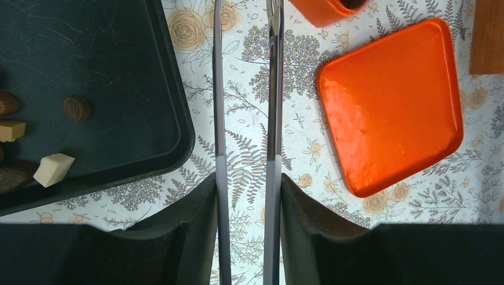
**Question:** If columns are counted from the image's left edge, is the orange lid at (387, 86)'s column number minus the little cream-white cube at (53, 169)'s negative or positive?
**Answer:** positive

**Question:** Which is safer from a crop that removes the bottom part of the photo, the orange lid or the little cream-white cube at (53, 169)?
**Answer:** the orange lid

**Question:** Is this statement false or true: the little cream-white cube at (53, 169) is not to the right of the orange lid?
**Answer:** true

